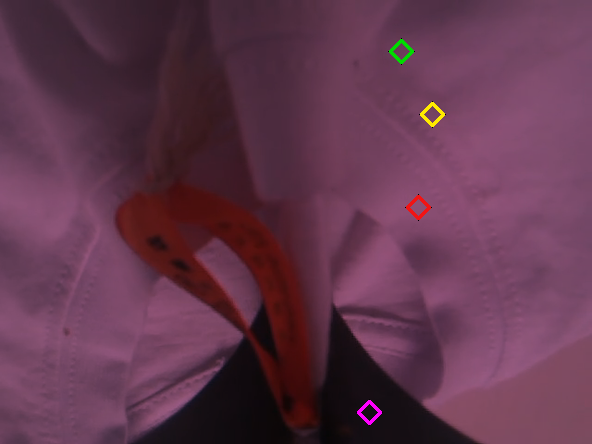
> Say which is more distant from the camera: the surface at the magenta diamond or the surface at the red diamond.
The surface at the red diamond
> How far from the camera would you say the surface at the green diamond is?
101 mm
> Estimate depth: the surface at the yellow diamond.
108 mm
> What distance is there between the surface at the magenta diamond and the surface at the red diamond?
61 mm
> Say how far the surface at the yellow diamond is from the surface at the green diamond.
17 mm
